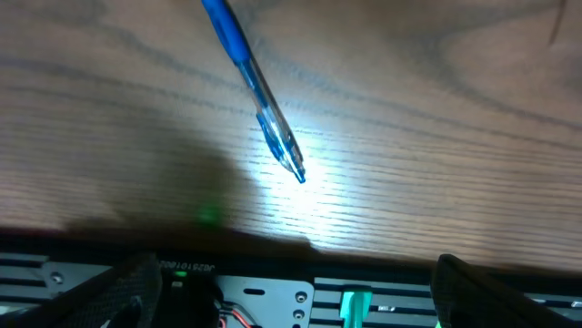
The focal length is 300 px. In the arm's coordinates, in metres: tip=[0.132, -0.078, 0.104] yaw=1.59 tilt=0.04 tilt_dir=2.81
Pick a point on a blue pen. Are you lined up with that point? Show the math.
Blue pen: pixel (279, 138)
Going straight down, the gripper lands at: (289, 149)
Offset right in the picture ≈ -0.007 m
Offset up in the picture ≈ 0.007 m
Picture right, in the arm's axes = (cos(yaw), sin(yaw)) = (cos(1.59), sin(1.59)) = (-0.019, 1.000)
Picture up, in the arm's axes = (-sin(yaw), cos(yaw)) = (-1.000, -0.019)
Move = offset right × picture right + offset up × picture up = -0.007 × (-0.019, 1.000) + 0.007 × (-1.000, -0.019) = (-0.007, -0.007) m
Target = tip + move = (0.132, -0.078) + (-0.007, -0.007) = (0.125, -0.085) m
Distance to move = √((-0.007)² + (-0.007)²) = 0.010 m
Lined up (within 0.02 m)? 0.010 < 0.02, so yes
